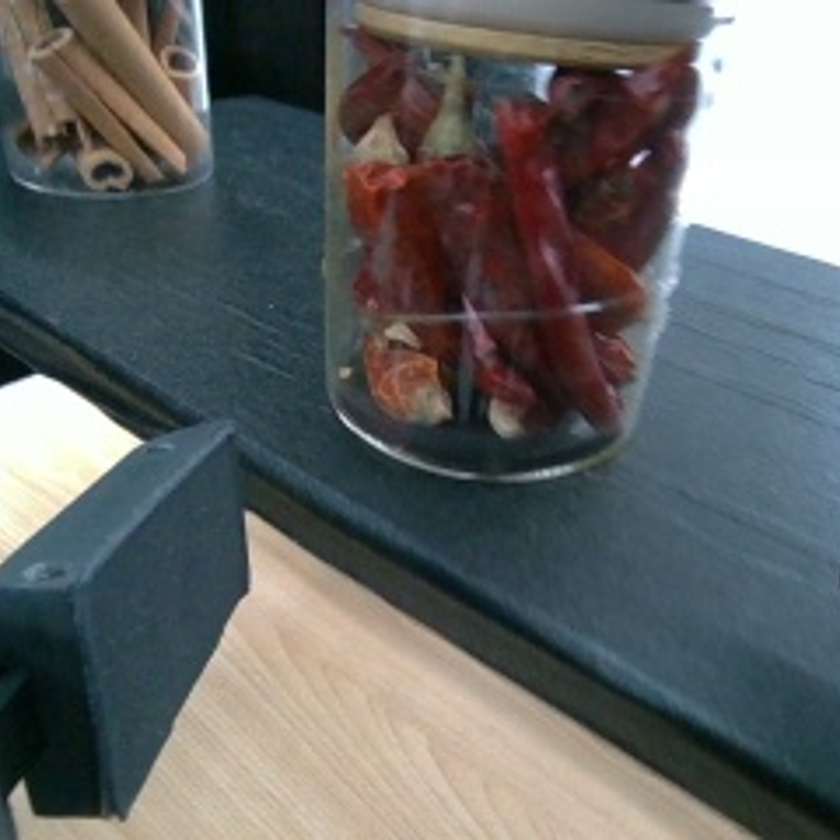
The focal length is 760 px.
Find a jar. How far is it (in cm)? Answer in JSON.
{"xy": [512, 106], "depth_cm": 10.4}
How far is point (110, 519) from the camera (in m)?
0.071
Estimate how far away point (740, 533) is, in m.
0.129
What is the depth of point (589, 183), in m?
0.111
